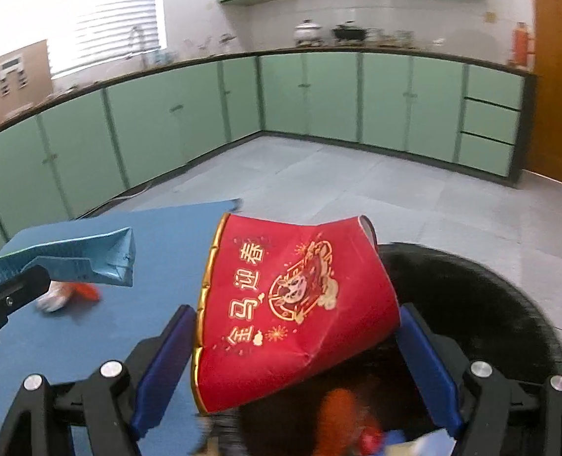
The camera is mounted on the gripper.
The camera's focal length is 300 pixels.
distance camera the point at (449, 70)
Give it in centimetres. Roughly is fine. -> 143 centimetres
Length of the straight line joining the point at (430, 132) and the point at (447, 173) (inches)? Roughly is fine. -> 12 inches
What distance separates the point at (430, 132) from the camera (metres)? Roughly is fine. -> 1.72 metres
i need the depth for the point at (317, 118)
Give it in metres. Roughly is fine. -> 2.22 metres
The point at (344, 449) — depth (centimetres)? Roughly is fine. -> 32 centimetres
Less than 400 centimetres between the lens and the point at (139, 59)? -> Yep
